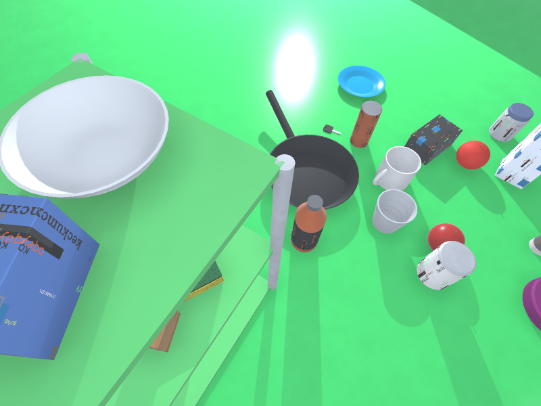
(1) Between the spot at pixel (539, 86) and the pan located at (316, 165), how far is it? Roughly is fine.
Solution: Around 86cm.
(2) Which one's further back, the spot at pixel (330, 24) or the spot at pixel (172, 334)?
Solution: The spot at pixel (330, 24), it's more distant.
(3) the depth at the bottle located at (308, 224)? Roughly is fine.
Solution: Roughly 63cm.
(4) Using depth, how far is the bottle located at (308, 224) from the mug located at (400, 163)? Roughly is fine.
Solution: My estimate is 39cm.
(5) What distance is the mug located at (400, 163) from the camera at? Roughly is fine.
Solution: That's 86cm.
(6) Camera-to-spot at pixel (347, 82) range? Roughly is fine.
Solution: 104cm.
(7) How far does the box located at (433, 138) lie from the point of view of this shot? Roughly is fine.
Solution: Looks like 85cm.
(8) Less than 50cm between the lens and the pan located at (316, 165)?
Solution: No.
